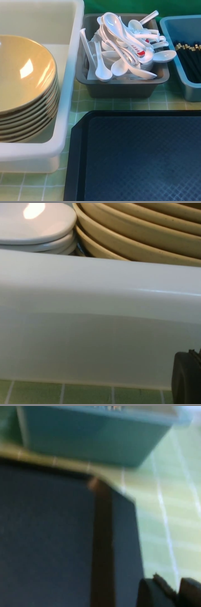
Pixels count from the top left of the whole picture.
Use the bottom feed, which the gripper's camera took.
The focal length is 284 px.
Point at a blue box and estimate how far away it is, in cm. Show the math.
Pixel: (95, 441)
Opposite edges: (22, 436), (162, 436)
Span in the image = 162 − 22 = 140 px
Actual span ≈ 17.7 cm
Distance = focal length × actual span / span in the image = 284 × 17.7 / 140 = 35.9 cm
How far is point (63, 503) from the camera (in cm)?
33.8
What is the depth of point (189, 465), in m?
0.46
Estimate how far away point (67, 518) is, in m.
0.32
